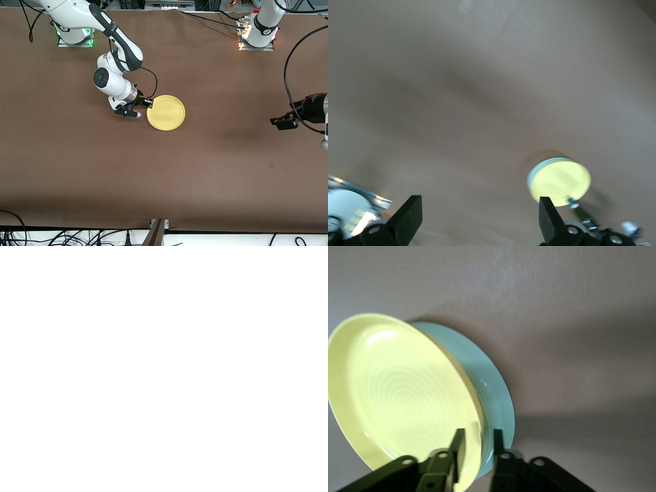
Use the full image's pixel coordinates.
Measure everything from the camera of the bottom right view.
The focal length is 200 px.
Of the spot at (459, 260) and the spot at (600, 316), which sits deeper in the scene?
spot at (459, 260)

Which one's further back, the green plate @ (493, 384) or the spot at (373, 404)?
spot at (373, 404)

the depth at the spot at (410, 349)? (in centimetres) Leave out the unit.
17.9

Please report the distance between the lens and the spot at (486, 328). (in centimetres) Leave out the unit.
16.2

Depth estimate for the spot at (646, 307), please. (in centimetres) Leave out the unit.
12.0

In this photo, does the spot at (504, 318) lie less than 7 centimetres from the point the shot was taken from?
no

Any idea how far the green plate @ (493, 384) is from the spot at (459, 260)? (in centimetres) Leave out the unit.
10.3

